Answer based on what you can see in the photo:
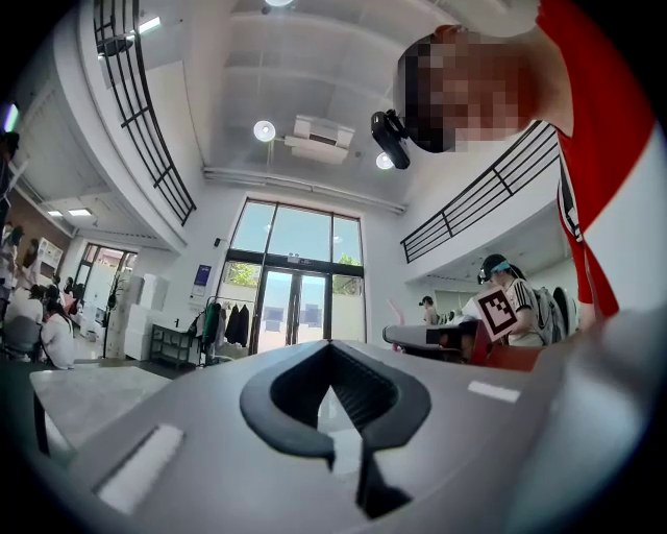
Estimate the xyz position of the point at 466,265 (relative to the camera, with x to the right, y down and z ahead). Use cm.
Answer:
(357.1, 1.2, 345.7)

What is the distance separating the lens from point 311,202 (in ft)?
14.178

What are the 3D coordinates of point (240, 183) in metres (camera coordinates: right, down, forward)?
(-2.483, -2.212, 3.605)

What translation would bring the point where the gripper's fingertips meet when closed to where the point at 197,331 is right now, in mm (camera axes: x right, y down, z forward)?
(-2342, 1093, 1998)

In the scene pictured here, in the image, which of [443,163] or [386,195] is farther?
[386,195]

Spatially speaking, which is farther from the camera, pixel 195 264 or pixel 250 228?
pixel 250 228

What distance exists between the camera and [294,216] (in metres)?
4.289

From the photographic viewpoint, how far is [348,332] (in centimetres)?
346.8

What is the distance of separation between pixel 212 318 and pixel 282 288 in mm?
1568

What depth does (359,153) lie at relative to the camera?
3.937m

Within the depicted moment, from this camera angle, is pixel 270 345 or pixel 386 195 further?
pixel 386 195

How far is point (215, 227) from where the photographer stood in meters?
3.154

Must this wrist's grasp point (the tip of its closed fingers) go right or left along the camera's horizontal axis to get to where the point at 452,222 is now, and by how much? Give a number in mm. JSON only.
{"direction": "right", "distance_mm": 2800}

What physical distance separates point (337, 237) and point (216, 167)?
389.7 cm

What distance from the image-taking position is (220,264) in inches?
117.39

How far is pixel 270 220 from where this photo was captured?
4.015m

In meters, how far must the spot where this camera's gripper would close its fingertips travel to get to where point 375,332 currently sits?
3.745

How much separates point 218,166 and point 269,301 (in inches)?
164.93

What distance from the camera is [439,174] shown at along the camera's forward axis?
3.436 metres

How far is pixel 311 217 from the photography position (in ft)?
14.591

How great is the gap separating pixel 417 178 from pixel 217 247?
18.981ft

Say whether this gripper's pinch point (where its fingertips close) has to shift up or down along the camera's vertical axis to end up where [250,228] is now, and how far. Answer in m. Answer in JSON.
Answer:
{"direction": "up", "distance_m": 0.988}

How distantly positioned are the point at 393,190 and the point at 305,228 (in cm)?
334.4

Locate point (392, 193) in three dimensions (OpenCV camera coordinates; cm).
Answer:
(210.2, -251.7, 505.2)

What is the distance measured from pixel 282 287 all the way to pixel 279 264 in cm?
54.5
